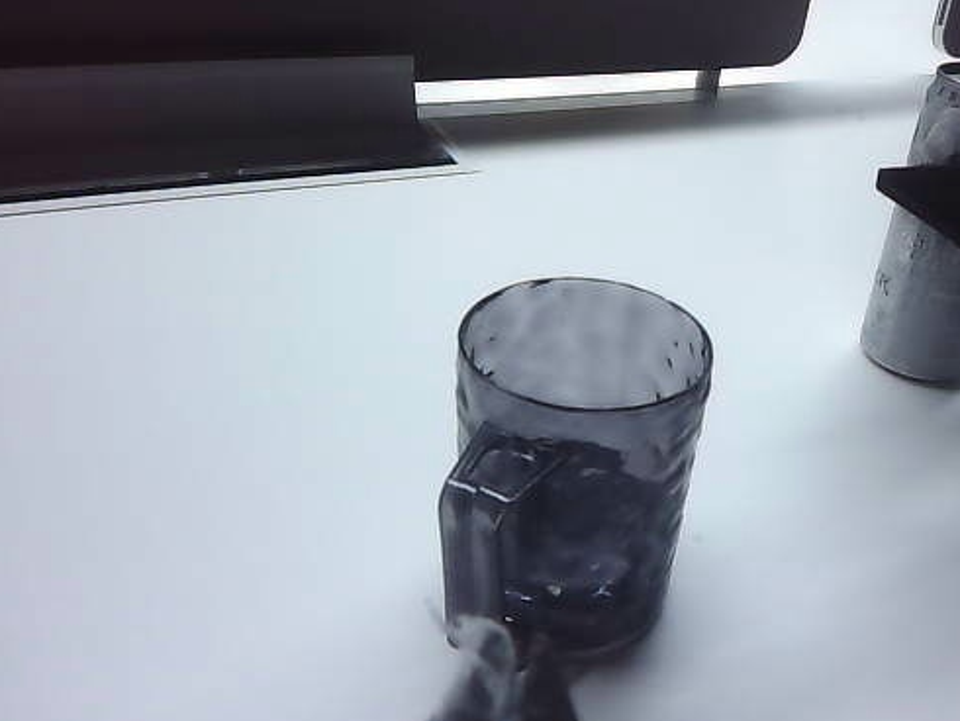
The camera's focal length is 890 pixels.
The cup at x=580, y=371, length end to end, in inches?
4.4 inches

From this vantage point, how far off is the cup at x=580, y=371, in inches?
12.1 inches

